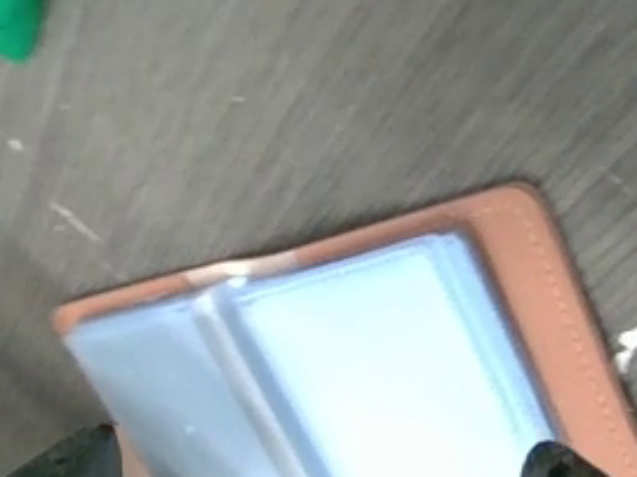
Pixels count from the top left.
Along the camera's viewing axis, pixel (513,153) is 18.4 cm out.
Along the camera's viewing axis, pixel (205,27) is 21.2 cm out.
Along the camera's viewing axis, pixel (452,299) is 19.7 cm out.
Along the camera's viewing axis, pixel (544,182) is 18.3 cm out.
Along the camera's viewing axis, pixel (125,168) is 24.8 cm out.
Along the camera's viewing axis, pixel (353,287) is 20.9 cm out.
